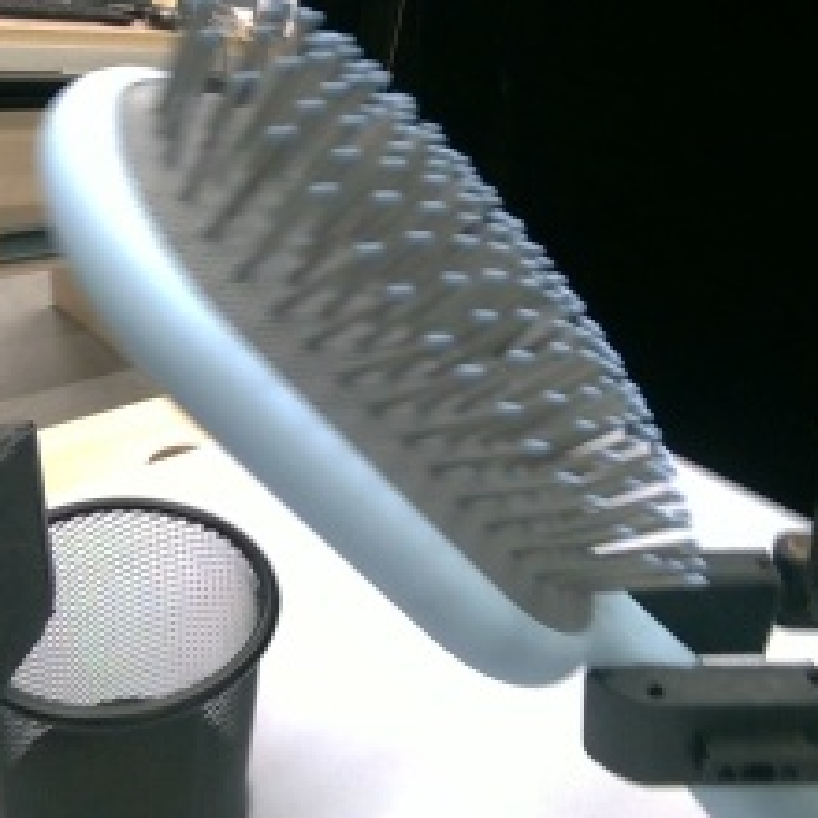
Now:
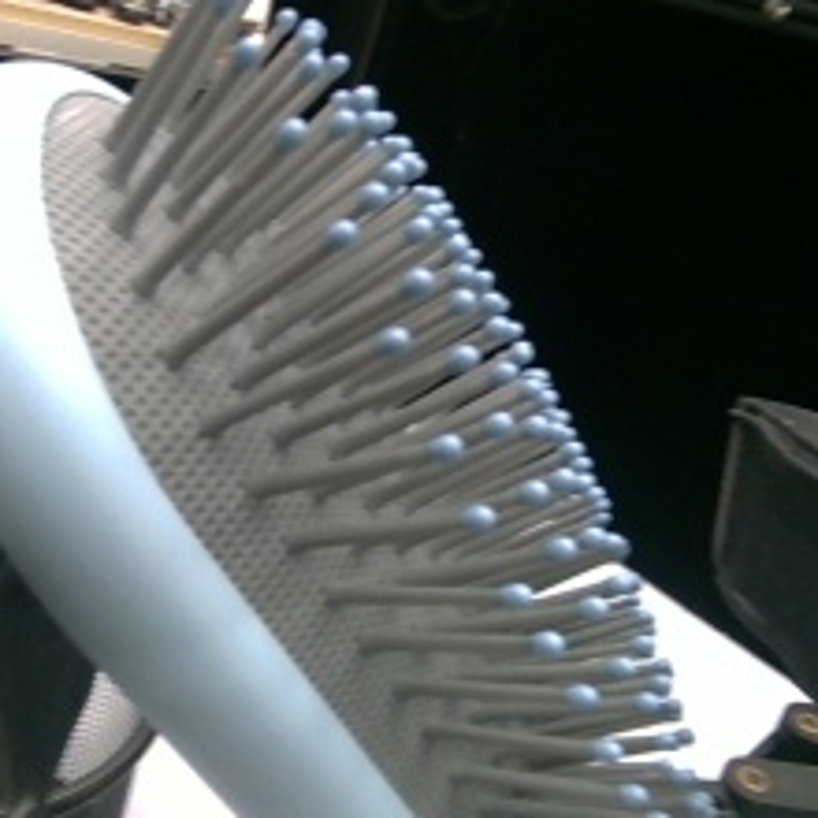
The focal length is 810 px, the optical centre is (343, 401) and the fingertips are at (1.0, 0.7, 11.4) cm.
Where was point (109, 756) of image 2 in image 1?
[236, 653]
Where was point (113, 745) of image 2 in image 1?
[237, 643]
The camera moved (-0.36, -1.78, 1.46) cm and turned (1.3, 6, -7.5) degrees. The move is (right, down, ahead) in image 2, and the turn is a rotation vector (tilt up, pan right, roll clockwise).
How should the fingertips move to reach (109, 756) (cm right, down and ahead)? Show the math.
In image 1: (236, 653)
Lens distortion: small
Corrected for the turn = (236, 653) rotated by (-1.3, -6, 7.5) degrees = (113, 657)
Shift in y = 657 - 756 = -99 px
Pixels from centre = 657 - 401 = 256 px
Depth = (focal length * move down - pixels from centre * move ahead) / shift = (810 * (-1.78) - 256 * 1.46) / (-99) = (-1441.8 - 373.76) / (-99) = -1815.56 / (-99) = 18.3 cm
Right of the camera = (x - centre x) * depth / focal length = (109 - 343) * 18.3 / 810 = -5.3 cm
Down from the camera = (y - centre y) * depth / focal length = (756 - 401) * 18.3 / 810 = 8.0 cm
From the fingertips = (right, down, depth) - fingertips = (-5.3, 8.0, 18.3) - (1.0, 0.7, 11.4) = (-6.3, 7.3, 6.9) cm
Between the fingers? no
